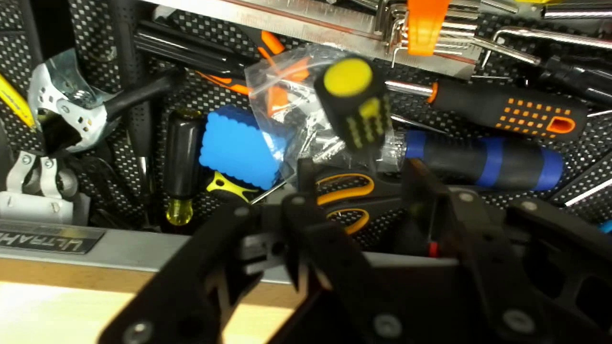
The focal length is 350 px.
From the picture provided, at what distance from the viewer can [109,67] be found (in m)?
0.340

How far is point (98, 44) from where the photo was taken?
1.086ft

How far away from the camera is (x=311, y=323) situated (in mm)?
78

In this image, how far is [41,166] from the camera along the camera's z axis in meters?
0.371

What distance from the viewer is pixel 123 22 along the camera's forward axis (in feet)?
0.977

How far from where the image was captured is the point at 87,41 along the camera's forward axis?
1.083 feet

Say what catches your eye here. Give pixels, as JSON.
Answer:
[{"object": "blue block", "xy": [241, 147]}, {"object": "screwdriver", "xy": [354, 103]}, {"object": "blue-and-black handle", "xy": [483, 160]}]

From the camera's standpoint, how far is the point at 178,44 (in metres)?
0.305
